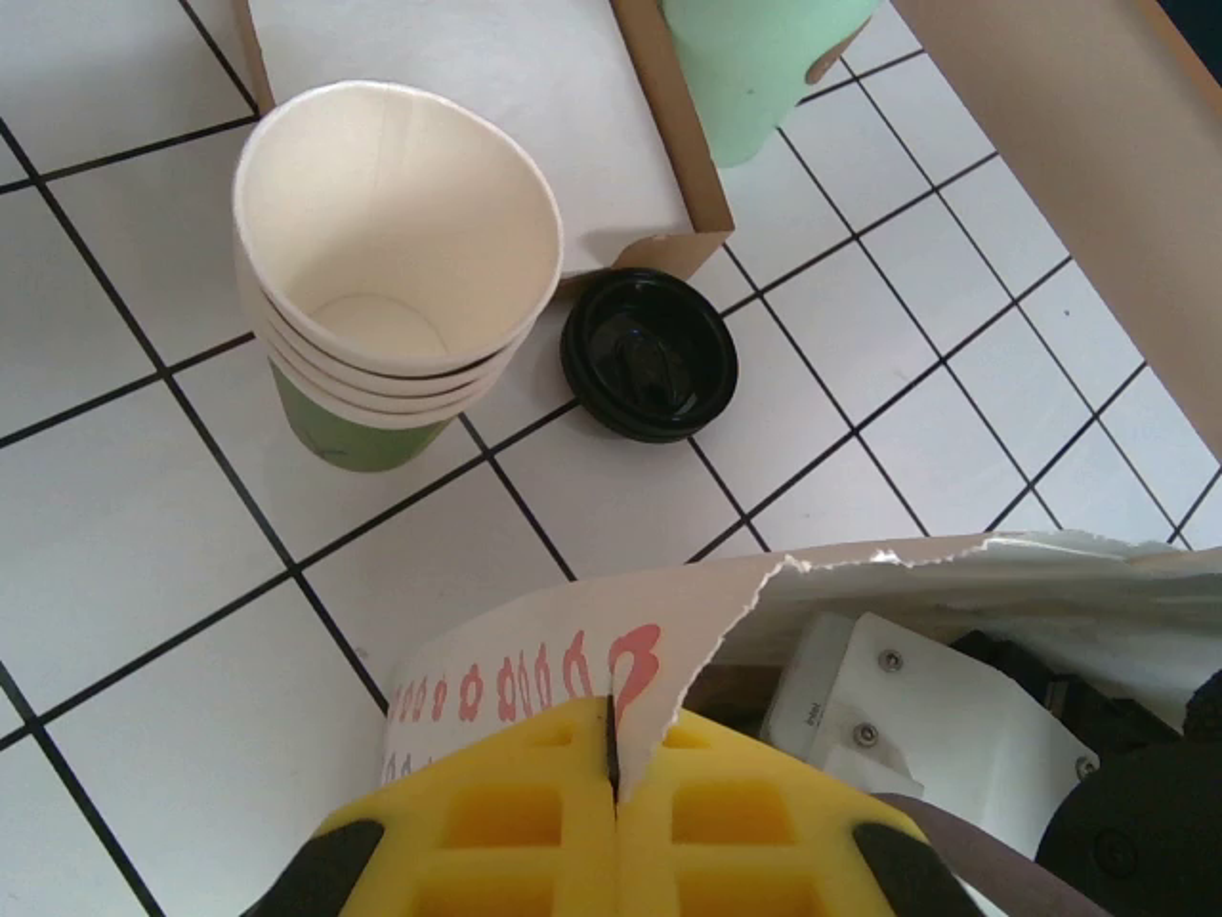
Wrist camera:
Operator: From this view, does the black lid appear wider than 2.4 inches? Yes or no?
Robot: yes
Operator: Camera directions only: what left/right, up/down and forward/back move takes the black lid near 646,348 to the cardboard tray near 676,253? In inches, please. Round it. Use signs: + is right and down and forward.
Robot: [+1, -2, +0]
